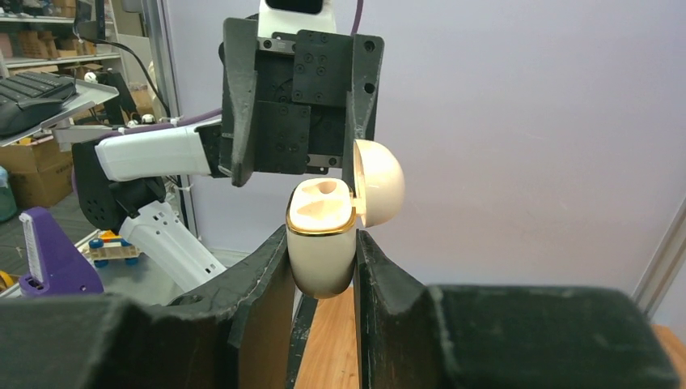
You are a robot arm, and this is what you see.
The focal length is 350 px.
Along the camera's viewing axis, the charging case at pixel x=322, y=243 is 10.4 cm out.
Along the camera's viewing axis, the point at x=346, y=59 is 23.7 cm out.
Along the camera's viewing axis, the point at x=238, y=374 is 6.4 cm out.
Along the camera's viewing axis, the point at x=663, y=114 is 59.6 cm out.
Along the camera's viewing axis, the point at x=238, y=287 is 8.3 cm out.
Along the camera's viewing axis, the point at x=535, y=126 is 63.5 cm out.
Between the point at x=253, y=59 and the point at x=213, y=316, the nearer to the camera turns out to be the point at x=213, y=316.
